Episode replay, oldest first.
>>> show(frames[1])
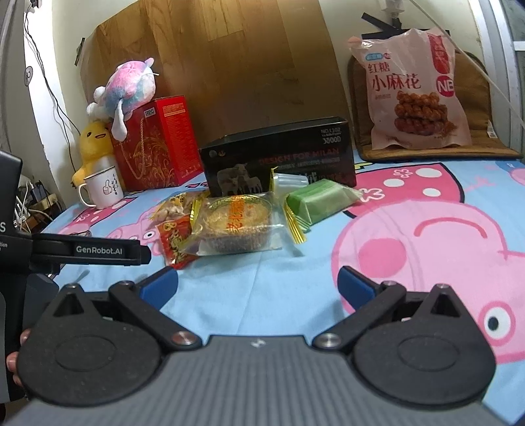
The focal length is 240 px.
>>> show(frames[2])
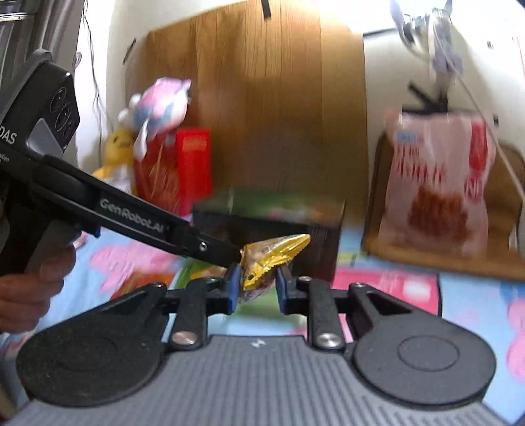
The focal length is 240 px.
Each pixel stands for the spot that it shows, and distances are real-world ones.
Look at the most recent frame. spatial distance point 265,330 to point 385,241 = 11 inches
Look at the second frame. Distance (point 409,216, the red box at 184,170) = 18 inches
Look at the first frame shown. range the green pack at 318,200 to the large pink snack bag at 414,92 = 12 inches
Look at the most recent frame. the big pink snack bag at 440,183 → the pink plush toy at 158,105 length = 23 inches
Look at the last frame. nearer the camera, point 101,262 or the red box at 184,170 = point 101,262
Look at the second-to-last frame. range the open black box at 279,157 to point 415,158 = 9 inches
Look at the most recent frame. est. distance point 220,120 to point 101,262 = 16 inches
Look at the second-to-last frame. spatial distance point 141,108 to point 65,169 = 20 inches
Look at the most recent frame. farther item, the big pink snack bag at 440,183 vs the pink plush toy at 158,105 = the pink plush toy
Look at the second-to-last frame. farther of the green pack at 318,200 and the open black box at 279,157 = the open black box
